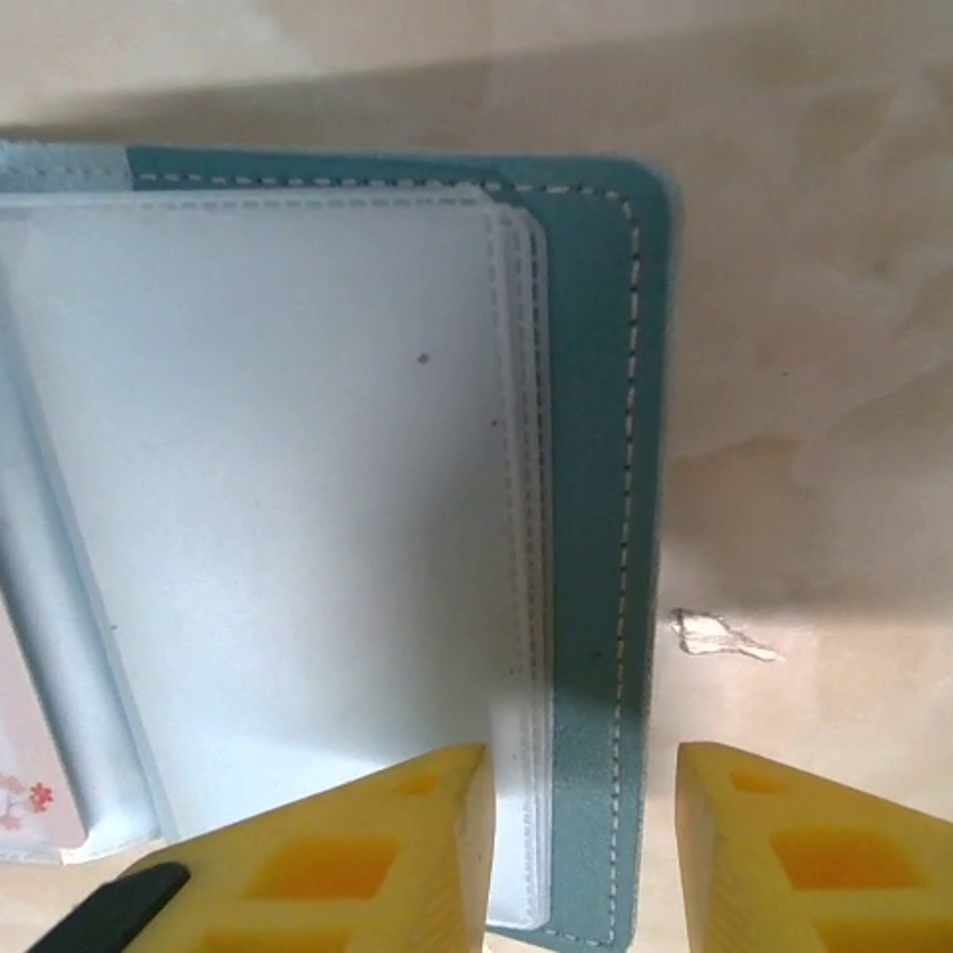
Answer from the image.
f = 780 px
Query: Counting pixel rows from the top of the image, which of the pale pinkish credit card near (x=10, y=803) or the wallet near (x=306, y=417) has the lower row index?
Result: the wallet
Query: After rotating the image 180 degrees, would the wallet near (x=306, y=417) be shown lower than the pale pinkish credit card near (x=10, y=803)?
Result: yes
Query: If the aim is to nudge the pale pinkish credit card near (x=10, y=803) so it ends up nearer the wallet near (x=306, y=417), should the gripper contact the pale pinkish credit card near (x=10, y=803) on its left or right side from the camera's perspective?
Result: left
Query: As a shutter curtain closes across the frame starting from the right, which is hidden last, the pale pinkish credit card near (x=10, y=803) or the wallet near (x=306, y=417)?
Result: the pale pinkish credit card
